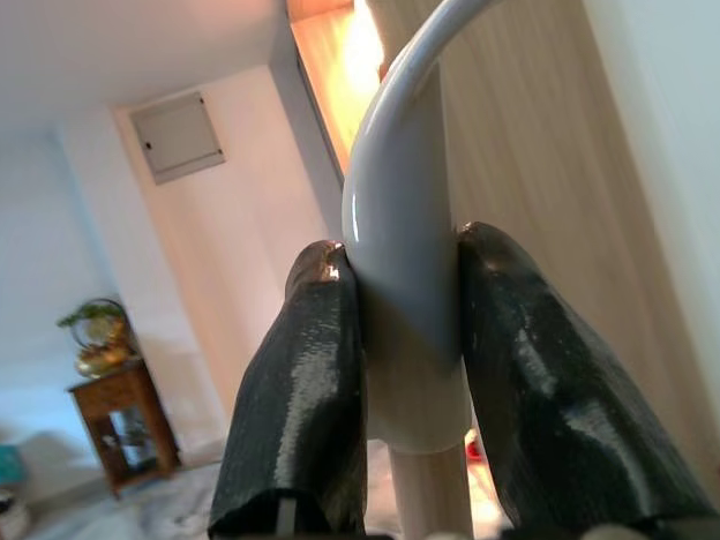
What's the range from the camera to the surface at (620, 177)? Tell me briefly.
The depth at the surface at (620, 177) is 94.7 cm.

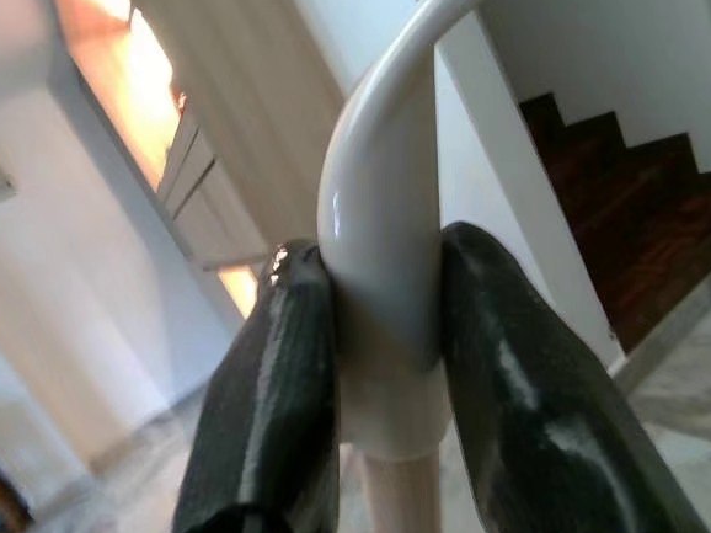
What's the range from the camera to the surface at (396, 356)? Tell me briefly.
The depth at the surface at (396, 356) is 8.7 cm.

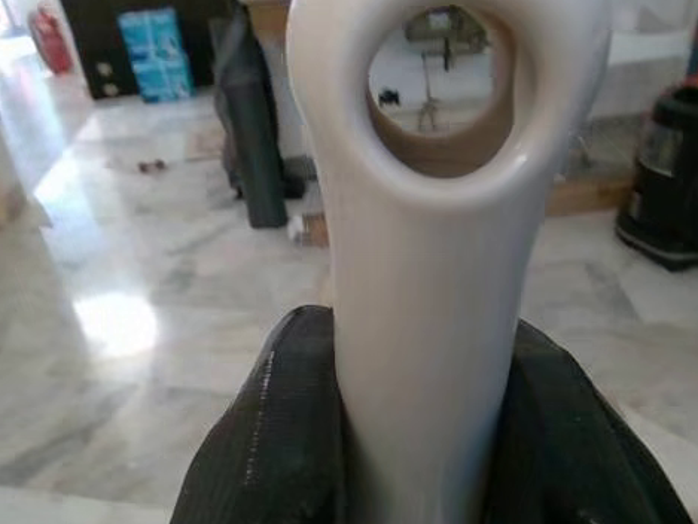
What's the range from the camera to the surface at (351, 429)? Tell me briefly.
The depth at the surface at (351, 429) is 6.9 cm.

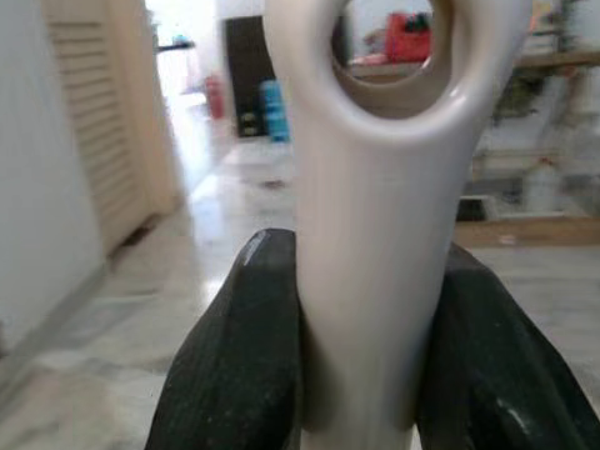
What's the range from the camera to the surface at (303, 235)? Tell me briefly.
The depth at the surface at (303, 235) is 6.7 cm.

